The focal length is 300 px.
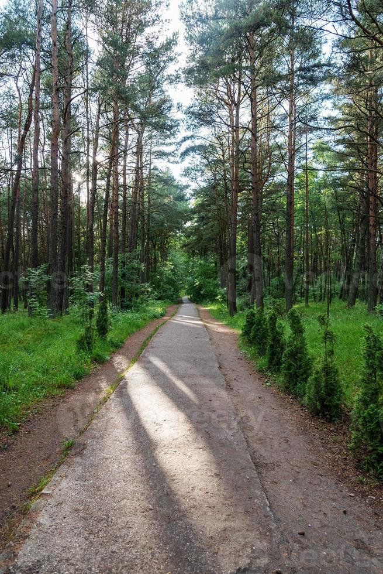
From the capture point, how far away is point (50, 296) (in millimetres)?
10508

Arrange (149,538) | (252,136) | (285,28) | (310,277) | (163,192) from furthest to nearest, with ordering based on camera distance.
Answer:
(310,277)
(163,192)
(252,136)
(285,28)
(149,538)

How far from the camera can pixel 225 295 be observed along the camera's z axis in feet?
84.3

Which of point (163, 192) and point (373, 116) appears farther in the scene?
point (163, 192)

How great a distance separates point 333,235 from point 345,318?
78.0 ft

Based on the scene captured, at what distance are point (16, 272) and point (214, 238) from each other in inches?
595

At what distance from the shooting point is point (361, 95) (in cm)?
905

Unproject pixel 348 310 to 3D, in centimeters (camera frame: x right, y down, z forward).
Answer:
(812, 122, 1553)

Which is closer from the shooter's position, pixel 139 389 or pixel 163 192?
pixel 139 389

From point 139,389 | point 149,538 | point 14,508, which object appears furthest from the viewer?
point 139,389

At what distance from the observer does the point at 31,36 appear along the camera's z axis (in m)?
11.2

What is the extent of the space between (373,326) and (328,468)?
6.72 metres

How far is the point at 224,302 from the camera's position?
25.8 meters

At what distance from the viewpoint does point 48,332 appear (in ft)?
27.6

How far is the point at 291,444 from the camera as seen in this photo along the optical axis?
11.8 ft

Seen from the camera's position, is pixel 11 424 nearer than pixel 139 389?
Yes

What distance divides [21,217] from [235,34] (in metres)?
24.2

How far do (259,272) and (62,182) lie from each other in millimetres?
8868

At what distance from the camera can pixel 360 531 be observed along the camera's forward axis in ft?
7.34

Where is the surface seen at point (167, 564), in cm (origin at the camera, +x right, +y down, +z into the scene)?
(-15, 174, 189)

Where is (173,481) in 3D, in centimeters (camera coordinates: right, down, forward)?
(-16, 175, 272)

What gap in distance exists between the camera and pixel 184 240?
4362 cm

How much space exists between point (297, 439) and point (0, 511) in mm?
3143
